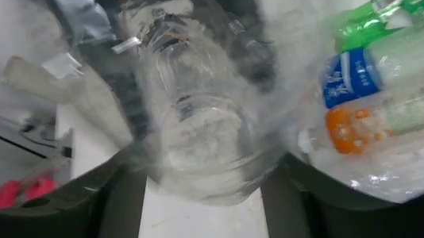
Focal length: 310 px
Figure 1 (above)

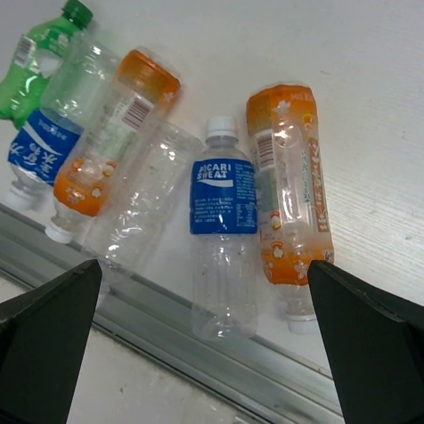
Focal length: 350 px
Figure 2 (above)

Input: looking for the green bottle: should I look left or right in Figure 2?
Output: left
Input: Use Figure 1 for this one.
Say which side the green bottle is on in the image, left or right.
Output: right
